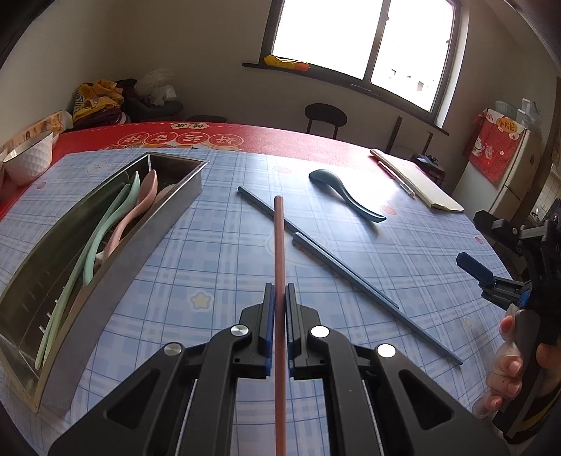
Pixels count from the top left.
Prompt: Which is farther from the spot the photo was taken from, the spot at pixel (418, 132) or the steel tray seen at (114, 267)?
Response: The spot at pixel (418, 132).

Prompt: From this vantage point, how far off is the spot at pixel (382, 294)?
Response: 7.0 in.

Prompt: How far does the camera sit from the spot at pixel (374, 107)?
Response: 44.9 in.

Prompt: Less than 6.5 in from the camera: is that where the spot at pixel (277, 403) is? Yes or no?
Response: Yes.

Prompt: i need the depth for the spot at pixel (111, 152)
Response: 12.0 in.

